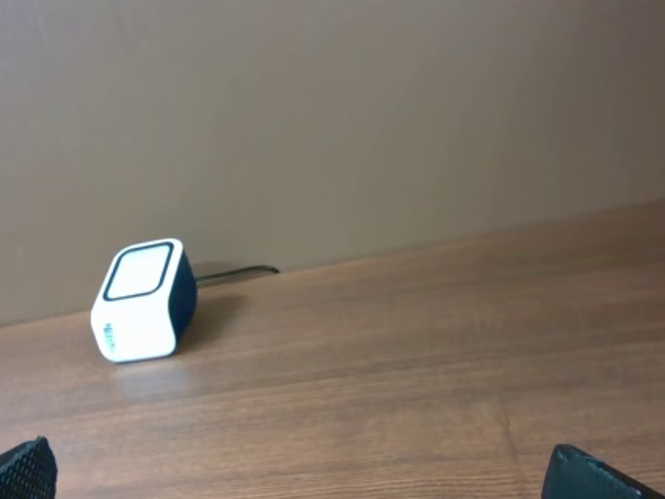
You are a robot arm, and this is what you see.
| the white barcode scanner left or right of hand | left |
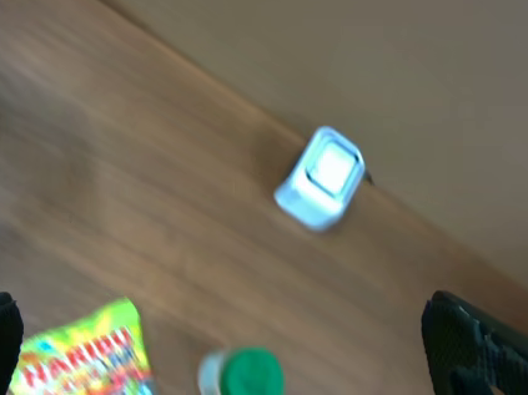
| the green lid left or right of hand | right |
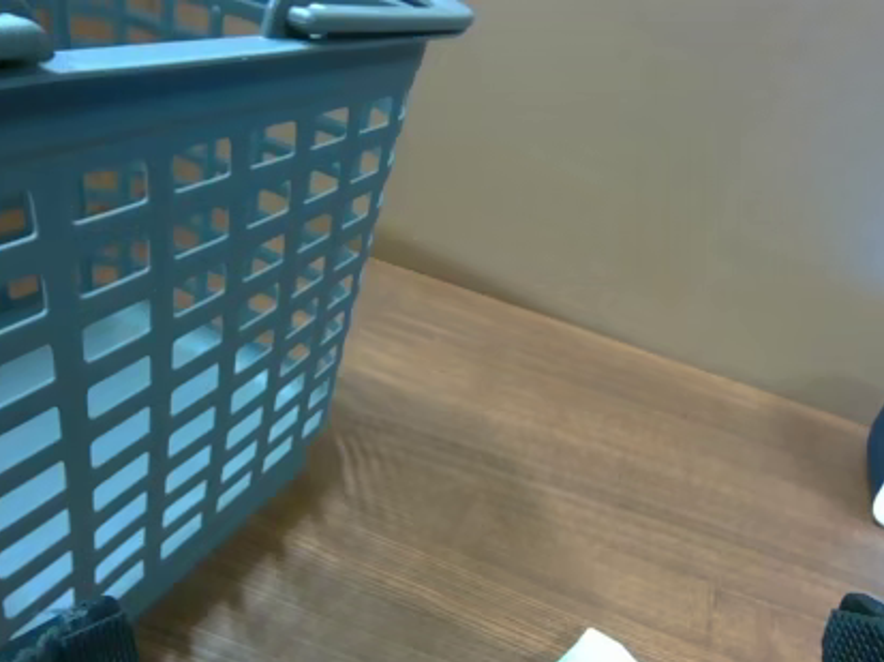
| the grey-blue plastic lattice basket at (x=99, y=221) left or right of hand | left |
